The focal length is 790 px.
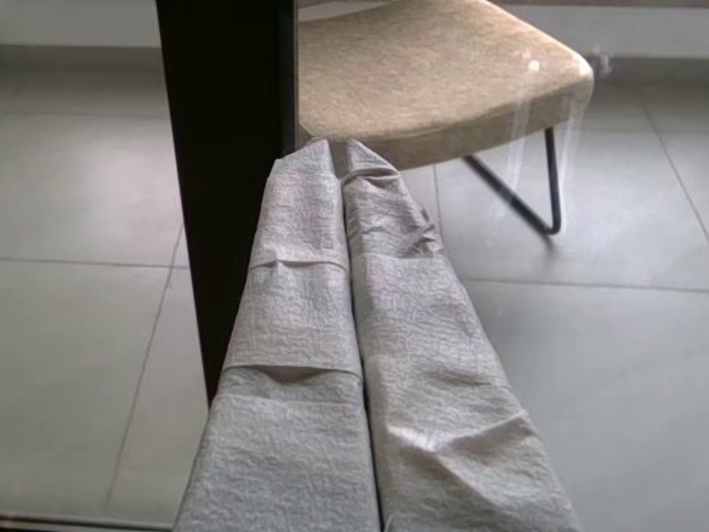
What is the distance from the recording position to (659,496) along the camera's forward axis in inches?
52.92

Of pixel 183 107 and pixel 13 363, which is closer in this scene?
pixel 183 107

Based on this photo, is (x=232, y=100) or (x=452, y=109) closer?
(x=232, y=100)

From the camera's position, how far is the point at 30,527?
1137 mm

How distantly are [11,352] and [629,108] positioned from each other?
1587mm

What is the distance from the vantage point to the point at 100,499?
1289 mm

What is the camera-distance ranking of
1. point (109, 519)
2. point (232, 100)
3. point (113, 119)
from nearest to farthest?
point (232, 100) < point (109, 519) < point (113, 119)

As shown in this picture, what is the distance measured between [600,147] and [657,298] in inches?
18.64

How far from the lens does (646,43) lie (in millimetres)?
2136

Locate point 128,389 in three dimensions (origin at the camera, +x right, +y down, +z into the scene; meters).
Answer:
(-0.420, 0.230, 1.441)

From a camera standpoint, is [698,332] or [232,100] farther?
[698,332]

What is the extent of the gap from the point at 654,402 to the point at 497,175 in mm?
650

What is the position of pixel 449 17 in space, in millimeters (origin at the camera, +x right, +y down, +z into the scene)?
(203, -535, 1713)

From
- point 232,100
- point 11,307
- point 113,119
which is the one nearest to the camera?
point 232,100

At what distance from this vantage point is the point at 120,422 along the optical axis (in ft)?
4.579

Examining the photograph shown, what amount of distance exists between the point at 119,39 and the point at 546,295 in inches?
52.38

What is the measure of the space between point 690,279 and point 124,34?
5.018 feet

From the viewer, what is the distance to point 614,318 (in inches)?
62.99

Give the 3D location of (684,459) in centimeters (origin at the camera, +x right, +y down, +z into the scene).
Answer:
(54.0, 32.0, 139.3)

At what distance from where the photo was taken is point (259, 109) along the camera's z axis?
1.817 feet

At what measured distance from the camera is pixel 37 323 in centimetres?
153.9

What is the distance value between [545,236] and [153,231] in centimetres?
85.7

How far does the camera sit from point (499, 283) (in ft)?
5.452
